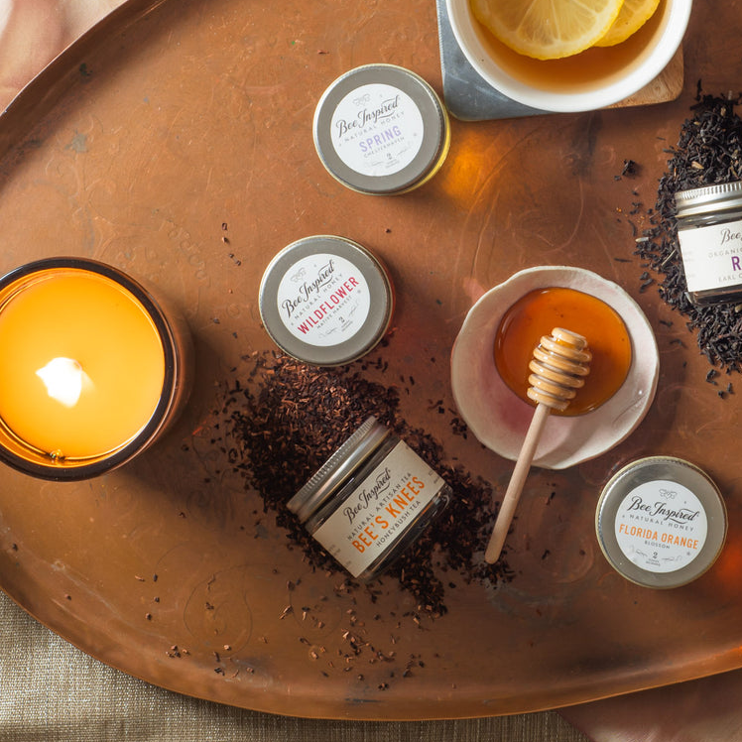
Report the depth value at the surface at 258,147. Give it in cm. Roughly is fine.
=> From where the picture was taken, the surface at 258,147 is about 55 cm away.
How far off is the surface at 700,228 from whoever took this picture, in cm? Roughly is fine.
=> Along the camera's viewing axis, the surface at 700,228 is 51 cm out.
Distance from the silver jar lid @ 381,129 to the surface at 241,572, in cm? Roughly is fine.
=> The vector from the surface at 241,572 to the silver jar lid @ 381,129 has a length of 19 cm.
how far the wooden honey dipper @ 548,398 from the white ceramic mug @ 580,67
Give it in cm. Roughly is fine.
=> Measured in 3D, the distance from the wooden honey dipper @ 548,398 to the white ceramic mug @ 580,67 is 13 cm.
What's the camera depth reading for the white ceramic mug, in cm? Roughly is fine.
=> As far as I can tell, the white ceramic mug is 52 cm from the camera.
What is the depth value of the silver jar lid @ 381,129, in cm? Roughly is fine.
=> Looking through the camera, the silver jar lid @ 381,129 is about 53 cm away.
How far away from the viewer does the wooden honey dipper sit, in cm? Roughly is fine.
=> The wooden honey dipper is at a depth of 52 cm.
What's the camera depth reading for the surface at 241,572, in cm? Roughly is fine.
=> The camera is separated from the surface at 241,572 by 55 cm.
